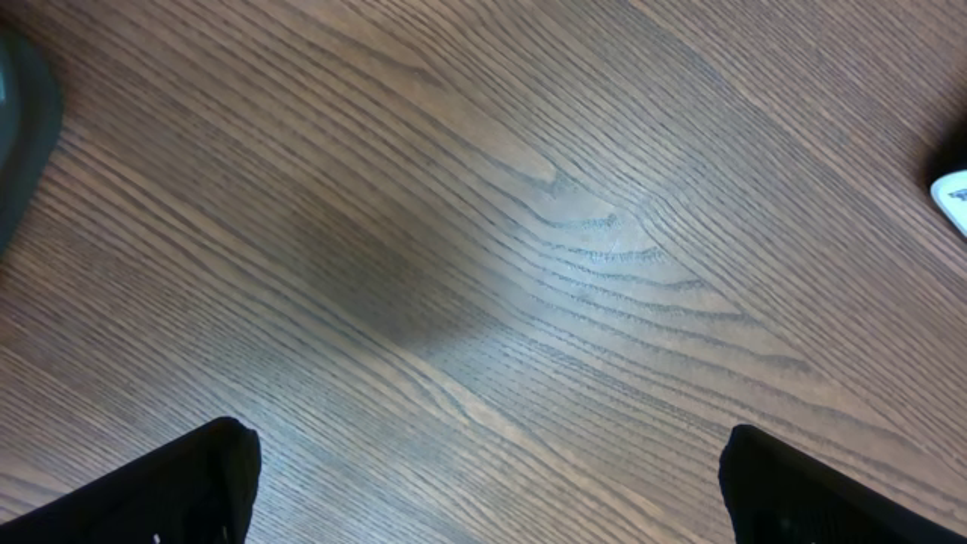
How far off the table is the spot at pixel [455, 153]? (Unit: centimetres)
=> Its height is 0.0 centimetres.
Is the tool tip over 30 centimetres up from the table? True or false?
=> false
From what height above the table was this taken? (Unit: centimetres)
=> It's 25.6 centimetres up.
